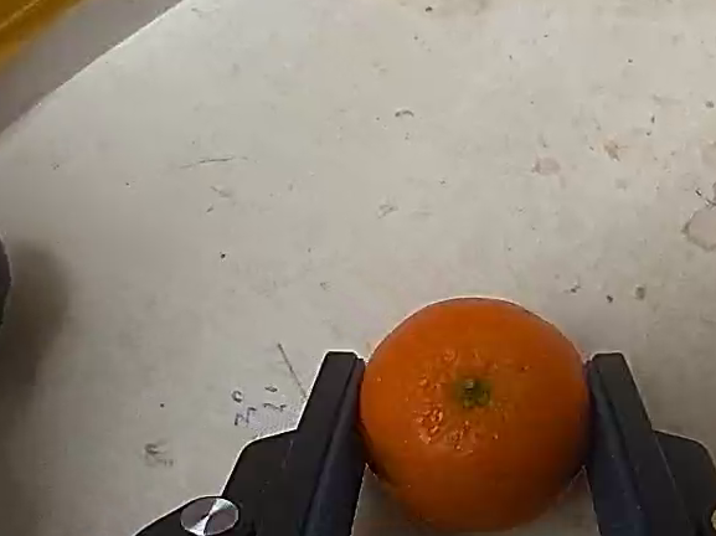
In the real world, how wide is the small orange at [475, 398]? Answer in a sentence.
Width-wise, the small orange at [475, 398] comes in at 0.032 m.
